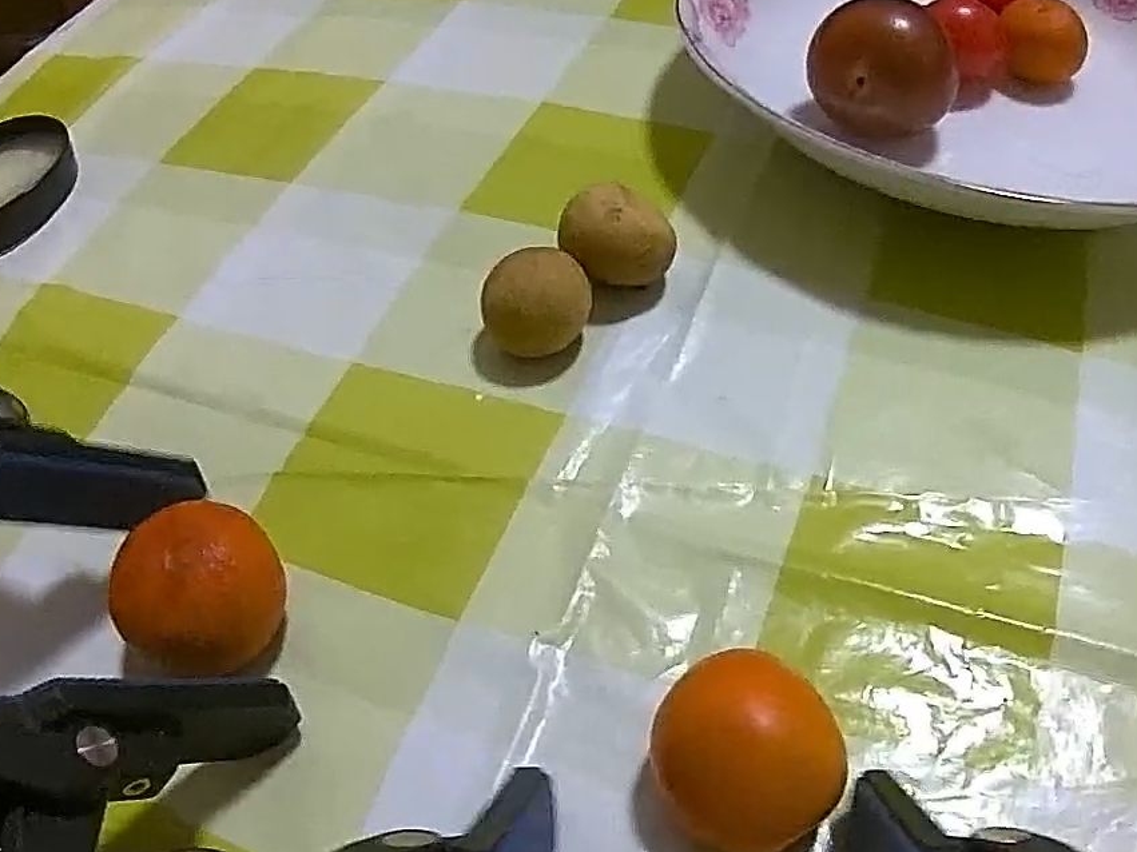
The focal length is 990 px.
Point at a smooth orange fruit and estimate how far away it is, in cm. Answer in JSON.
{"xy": [747, 749], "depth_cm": 13.4}
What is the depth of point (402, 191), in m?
0.254
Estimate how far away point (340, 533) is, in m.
0.196
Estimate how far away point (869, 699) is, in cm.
18.1
